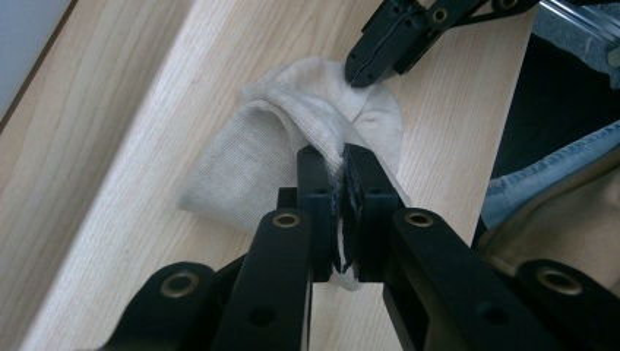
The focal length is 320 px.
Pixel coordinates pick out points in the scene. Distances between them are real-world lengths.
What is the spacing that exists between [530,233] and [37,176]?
0.293 metres

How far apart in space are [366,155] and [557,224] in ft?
0.652

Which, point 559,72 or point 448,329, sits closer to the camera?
point 448,329

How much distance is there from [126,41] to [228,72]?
47mm

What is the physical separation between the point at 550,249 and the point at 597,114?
13.4cm

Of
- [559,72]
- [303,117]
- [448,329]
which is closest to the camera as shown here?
[448,329]

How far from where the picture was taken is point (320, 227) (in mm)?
86

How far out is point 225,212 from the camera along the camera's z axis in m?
0.120

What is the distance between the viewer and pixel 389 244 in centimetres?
8.4

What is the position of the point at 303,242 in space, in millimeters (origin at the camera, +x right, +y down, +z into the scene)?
(-1, 15, 70)

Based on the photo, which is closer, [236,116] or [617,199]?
[236,116]

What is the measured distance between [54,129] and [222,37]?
8.4 centimetres

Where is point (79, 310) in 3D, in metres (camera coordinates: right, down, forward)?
(-0.095, 0.056, 0.130)

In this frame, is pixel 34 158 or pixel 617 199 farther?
pixel 617 199

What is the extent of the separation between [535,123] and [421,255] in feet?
0.877

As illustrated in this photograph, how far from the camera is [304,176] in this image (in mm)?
93

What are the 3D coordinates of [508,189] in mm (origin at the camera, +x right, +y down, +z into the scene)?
(168, 12, 268)

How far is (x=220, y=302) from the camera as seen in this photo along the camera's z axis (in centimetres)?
6.3

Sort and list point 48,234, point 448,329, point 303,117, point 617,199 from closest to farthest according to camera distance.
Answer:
point 448,329
point 303,117
point 48,234
point 617,199

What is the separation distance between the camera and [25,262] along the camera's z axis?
12.8 centimetres

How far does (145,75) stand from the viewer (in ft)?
0.474

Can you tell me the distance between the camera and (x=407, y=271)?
0.068 m

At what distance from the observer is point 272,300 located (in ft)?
0.177
